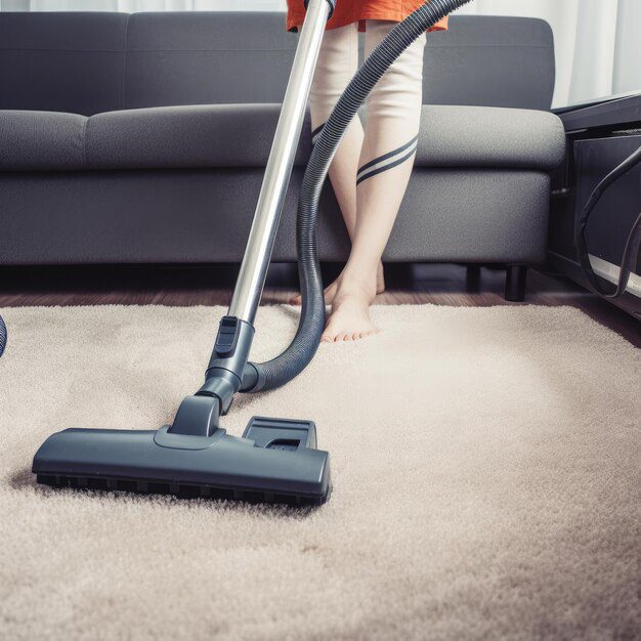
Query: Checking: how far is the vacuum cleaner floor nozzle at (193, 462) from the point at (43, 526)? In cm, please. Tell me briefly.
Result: Looks like 14.6 centimeters.
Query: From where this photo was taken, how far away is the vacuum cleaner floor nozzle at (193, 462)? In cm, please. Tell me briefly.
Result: 89.7 centimeters or so.
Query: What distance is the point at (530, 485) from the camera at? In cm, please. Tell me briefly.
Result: Estimated at 94.2 centimeters.
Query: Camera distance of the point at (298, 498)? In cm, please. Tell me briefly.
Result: Around 89.2 centimeters.
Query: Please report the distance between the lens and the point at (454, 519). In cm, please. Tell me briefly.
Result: The point at (454, 519) sits about 89.8 centimeters away.
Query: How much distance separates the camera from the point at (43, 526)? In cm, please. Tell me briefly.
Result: Roughly 88.4 centimeters from the viewpoint.
